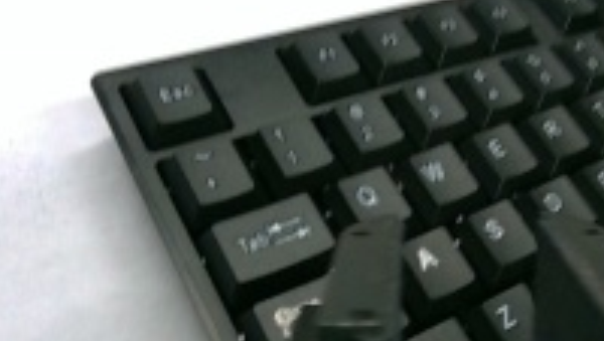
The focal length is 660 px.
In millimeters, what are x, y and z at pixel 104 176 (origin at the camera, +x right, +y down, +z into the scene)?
(-45, 2, 164)

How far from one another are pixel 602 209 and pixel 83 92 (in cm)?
13.3

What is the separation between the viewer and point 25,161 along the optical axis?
164mm

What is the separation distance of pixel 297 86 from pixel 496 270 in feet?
0.22

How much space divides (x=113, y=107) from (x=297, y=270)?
0.06 metres

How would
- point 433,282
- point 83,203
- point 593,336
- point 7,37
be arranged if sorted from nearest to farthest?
point 593,336 → point 433,282 → point 83,203 → point 7,37

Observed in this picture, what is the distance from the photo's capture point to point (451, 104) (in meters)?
0.16

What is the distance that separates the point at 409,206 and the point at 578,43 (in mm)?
79

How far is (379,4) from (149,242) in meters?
0.11

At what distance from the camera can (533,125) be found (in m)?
0.16

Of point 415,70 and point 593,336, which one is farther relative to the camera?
point 415,70

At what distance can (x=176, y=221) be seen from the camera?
0.14m

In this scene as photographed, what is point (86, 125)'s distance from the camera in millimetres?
172

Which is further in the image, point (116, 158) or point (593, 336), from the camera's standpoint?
point (116, 158)

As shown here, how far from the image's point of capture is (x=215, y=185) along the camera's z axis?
0.14 metres

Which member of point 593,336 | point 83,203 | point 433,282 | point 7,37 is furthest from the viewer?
point 7,37

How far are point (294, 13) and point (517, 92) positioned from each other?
0.07 metres

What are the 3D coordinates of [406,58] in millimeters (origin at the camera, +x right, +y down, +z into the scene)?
(27, -28, 168)

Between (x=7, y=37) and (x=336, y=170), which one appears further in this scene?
(x=7, y=37)

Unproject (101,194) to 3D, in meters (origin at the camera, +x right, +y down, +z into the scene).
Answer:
(-0.045, 0.006, 0.161)

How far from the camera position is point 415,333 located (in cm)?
13.4

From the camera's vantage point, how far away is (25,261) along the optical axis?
149mm

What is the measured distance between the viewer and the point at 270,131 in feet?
0.49
